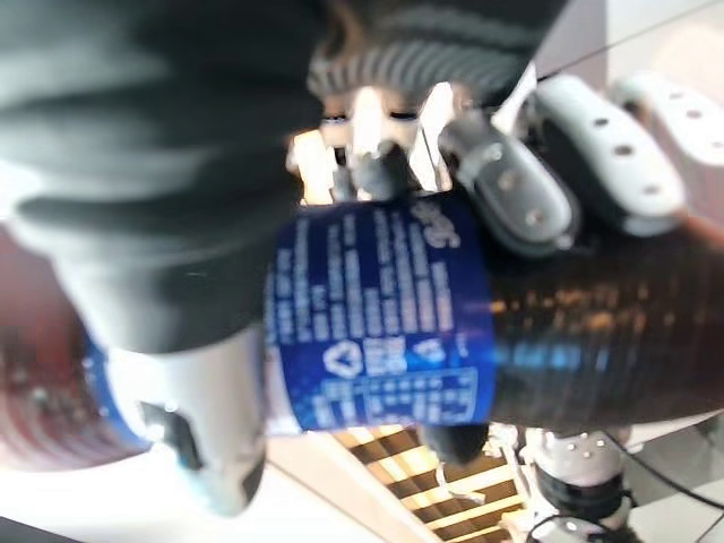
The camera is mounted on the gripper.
Give the depth of the spot at 291,223 relative to the camera. 84 mm
Estimate the distance from the camera to the spot at 361,207. 89 mm
Looking at this photo, what's the depth of the spot at 436,370? 78 mm
Please tell me the depth of the spot at 192,491 as seen from the camera. 77 mm
Say the depth of the spot at 173,422. 66 mm
From this vantage point, how far off is the spot at 645,287? 72 mm
